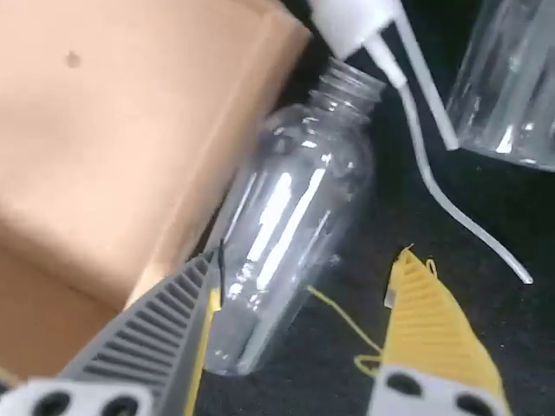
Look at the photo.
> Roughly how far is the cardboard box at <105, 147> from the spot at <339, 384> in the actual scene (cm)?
roughly 18 cm
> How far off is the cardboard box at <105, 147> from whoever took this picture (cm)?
roughly 22 cm
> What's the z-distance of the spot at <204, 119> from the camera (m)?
roughly 0.19 m
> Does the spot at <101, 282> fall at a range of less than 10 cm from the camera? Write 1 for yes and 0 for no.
0
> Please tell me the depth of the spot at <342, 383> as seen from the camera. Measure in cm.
roughly 22 cm
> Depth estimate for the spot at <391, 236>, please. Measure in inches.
roughly 7 in
